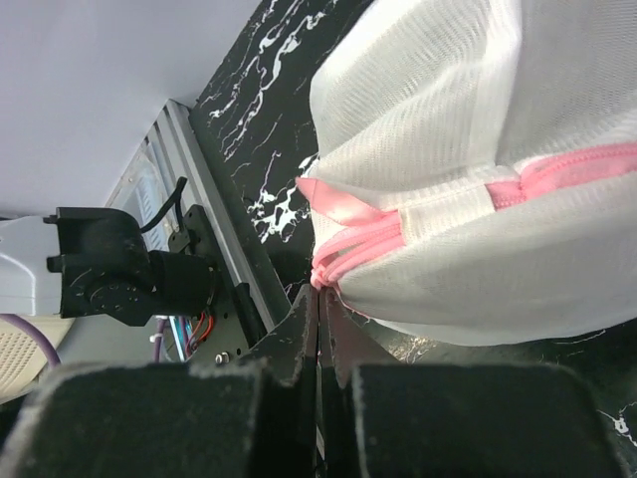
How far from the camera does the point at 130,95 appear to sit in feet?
1.77

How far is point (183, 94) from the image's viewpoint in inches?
21.90

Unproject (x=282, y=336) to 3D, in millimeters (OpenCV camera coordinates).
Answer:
(-10, 22, 95)

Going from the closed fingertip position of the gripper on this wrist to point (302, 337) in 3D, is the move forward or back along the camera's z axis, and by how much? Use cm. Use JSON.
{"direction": "back", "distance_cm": 5.6}

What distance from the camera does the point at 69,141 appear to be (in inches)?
21.69

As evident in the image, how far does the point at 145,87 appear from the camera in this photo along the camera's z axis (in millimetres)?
539

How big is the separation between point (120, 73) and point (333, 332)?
555mm

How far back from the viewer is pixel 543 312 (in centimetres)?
11.7

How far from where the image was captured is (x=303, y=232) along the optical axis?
0.34m

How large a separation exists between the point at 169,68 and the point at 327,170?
19.68 inches

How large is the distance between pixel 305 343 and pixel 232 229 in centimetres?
33.9

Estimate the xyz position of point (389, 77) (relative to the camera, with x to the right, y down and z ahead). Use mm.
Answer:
(23, -57, 133)

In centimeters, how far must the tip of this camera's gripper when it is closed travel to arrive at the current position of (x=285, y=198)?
22.7

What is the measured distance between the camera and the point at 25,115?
50.1 centimetres

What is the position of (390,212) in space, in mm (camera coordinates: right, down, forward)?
(19, -9, 112)

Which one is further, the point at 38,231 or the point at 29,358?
the point at 29,358

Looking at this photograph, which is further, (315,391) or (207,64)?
(207,64)

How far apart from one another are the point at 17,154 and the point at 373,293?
2.038 feet

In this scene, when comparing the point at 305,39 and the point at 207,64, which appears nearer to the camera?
the point at 305,39

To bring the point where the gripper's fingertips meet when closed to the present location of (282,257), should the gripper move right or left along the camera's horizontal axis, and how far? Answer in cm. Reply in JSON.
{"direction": "left", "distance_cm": 3.5}

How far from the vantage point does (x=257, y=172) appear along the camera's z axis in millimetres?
400

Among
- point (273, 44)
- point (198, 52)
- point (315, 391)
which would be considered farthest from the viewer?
point (198, 52)

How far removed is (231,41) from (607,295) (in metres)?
0.52

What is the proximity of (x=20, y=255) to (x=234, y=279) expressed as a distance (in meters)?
0.17

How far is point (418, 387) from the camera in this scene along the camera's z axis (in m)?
0.03

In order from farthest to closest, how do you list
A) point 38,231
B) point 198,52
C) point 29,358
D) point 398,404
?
point 29,358
point 198,52
point 38,231
point 398,404

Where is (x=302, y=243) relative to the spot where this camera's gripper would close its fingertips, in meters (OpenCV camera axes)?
(-0.016, -0.019, 0.192)
